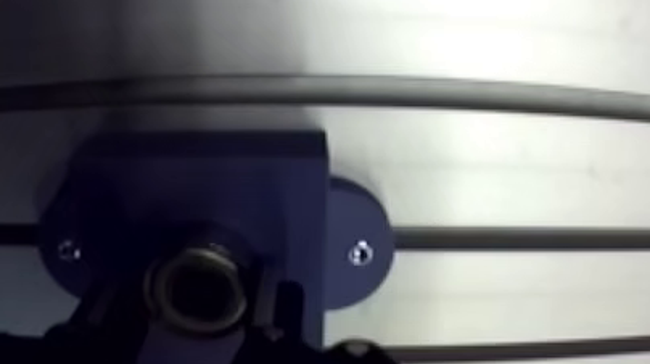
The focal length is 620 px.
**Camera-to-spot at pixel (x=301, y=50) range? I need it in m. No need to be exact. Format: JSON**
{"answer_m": 0.18}

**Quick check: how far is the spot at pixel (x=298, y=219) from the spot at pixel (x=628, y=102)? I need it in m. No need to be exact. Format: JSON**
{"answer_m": 0.12}

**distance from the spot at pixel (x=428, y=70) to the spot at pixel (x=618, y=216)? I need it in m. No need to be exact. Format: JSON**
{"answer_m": 0.09}

